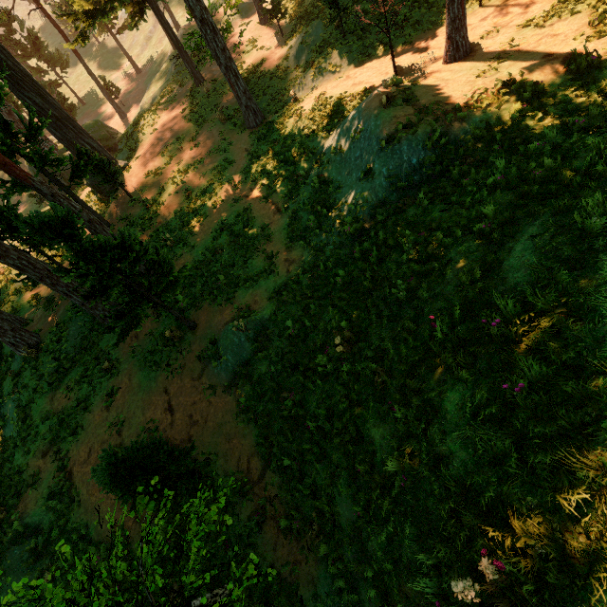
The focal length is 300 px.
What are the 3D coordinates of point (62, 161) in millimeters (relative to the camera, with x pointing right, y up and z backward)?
(-11830, 6949, -14875)

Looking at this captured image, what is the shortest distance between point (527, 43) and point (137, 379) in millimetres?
17979

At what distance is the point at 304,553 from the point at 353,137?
43.2 feet

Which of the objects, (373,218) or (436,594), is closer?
(436,594)

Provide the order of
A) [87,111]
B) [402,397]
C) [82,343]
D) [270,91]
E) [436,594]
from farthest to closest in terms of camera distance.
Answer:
[87,111] > [270,91] > [82,343] > [402,397] > [436,594]

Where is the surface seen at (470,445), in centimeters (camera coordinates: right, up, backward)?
(198, -167, -358)

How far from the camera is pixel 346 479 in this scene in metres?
6.28

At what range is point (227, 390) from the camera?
10.5 metres

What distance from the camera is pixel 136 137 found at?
84.0 ft

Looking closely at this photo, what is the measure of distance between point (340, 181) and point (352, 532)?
36.1 feet

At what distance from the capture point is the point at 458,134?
9.03 meters

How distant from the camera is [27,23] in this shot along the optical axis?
59.6 metres

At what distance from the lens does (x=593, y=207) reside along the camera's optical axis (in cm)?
357

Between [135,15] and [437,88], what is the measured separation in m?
25.7

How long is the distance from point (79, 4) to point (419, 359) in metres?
29.7

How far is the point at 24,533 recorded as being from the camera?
9.84m

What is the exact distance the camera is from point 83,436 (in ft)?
37.2

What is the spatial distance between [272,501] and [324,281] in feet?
21.4

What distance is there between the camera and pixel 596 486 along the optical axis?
232cm

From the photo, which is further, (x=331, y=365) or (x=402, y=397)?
(x=331, y=365)

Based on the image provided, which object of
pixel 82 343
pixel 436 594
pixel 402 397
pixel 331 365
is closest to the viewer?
pixel 436 594

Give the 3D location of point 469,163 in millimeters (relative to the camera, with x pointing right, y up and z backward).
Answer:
(4737, 4004, -8688)

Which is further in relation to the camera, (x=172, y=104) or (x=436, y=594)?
(x=172, y=104)
